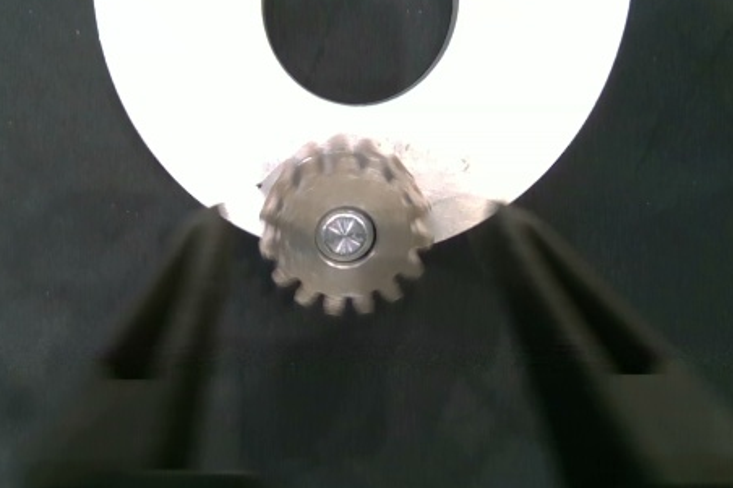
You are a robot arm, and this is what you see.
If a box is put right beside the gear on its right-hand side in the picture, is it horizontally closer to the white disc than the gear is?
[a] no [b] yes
b
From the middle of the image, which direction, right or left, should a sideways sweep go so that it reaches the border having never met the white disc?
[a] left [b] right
a
